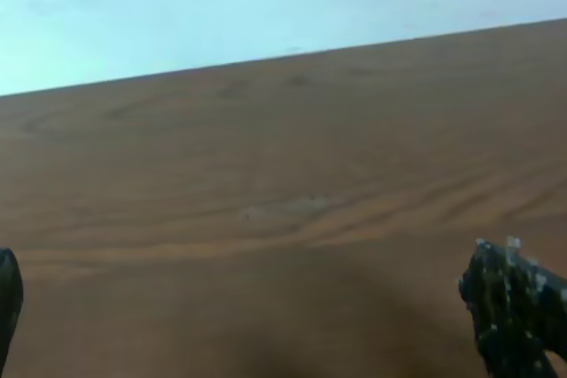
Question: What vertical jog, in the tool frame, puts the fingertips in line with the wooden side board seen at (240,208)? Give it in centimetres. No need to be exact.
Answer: 13 down

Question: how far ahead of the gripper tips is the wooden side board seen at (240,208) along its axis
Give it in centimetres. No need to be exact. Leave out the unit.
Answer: 23

